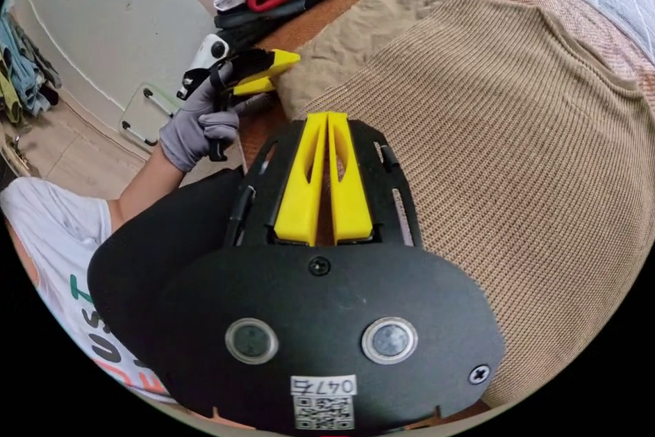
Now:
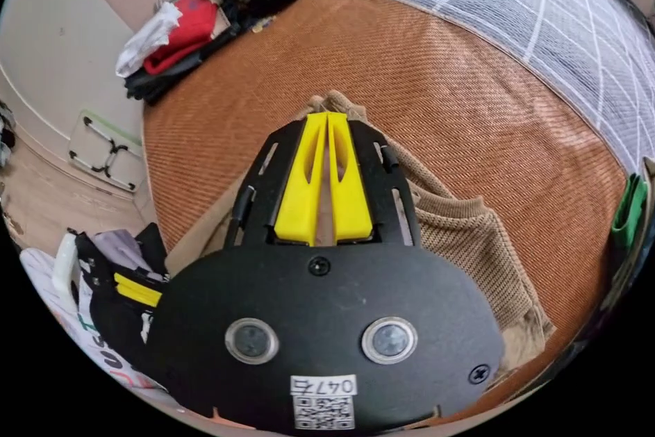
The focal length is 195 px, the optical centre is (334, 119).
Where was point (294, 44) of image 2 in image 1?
out of view
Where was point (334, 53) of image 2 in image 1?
out of view
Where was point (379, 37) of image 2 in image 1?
out of view
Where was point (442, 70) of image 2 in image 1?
[545, 4]
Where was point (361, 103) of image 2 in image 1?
[495, 17]
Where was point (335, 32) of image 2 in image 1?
out of view
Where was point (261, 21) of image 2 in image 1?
out of view
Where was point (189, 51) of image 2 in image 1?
out of view
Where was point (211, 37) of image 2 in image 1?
out of view
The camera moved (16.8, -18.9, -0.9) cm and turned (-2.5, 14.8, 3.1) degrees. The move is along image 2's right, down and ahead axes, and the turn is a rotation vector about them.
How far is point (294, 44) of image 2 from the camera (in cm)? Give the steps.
Same point in image 1: out of view, so can't triangulate
Depth: about 45.5 cm
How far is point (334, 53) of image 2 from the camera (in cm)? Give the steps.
Same point in image 1: out of view, so can't triangulate
Depth: about 40.6 cm
